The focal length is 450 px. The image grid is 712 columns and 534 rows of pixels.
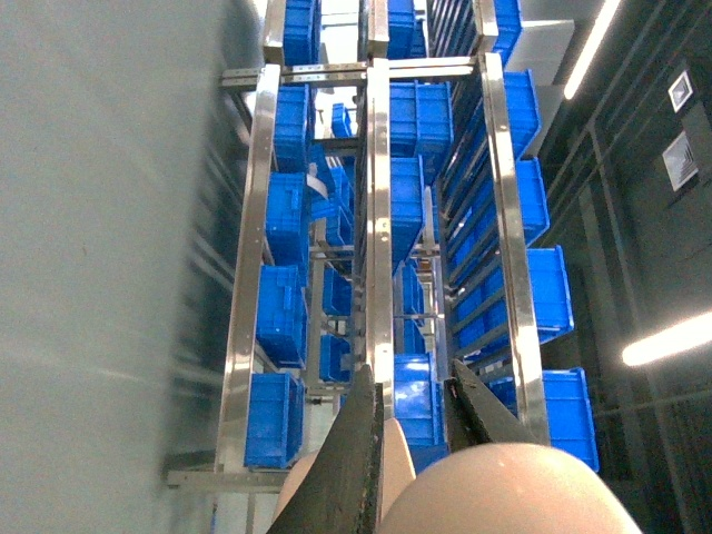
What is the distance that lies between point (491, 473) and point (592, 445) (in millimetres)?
1663

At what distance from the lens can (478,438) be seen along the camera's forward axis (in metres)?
0.08

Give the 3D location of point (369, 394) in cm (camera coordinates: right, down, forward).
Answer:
(0.0, 2.4, 9.0)

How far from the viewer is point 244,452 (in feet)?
5.01

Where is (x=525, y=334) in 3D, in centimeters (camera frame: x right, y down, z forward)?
(57.5, 20.9, 161.9)

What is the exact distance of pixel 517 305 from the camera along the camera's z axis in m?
1.66

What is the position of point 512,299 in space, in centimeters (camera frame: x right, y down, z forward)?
(54.2, 8.5, 166.9)

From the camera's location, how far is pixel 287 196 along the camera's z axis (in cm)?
202.8

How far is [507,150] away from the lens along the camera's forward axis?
6.174 ft

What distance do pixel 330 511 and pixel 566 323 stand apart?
1.72 meters

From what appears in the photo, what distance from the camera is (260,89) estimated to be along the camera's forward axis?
2.11m

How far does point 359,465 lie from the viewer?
0.240ft

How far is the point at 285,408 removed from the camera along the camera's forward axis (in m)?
1.62

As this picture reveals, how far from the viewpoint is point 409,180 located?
1949 millimetres

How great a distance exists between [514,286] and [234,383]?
1.10 meters
